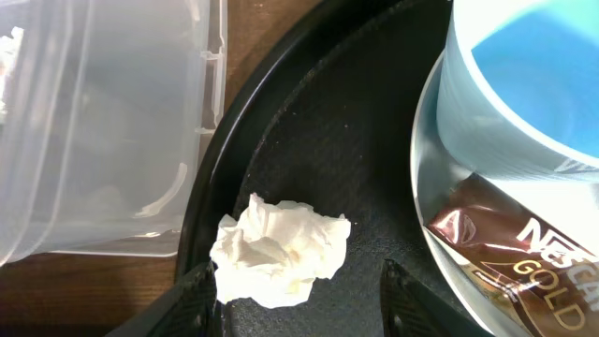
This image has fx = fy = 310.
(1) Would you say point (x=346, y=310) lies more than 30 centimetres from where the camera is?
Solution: No.
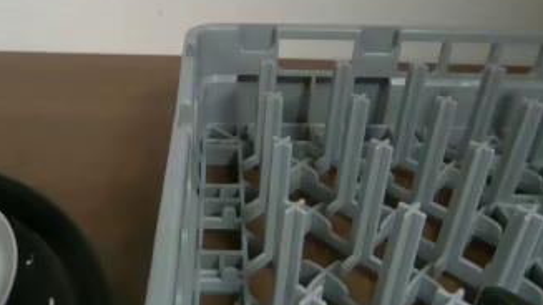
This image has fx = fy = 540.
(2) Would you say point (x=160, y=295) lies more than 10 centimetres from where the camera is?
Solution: Yes.
